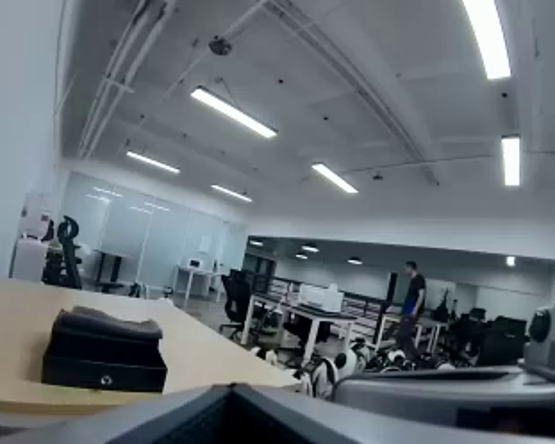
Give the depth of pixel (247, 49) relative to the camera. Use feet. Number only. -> 9.6
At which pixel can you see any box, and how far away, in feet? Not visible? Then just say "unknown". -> (104, 350), 1.6 feet
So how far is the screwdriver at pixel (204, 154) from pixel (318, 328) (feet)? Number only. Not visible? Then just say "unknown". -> unknown
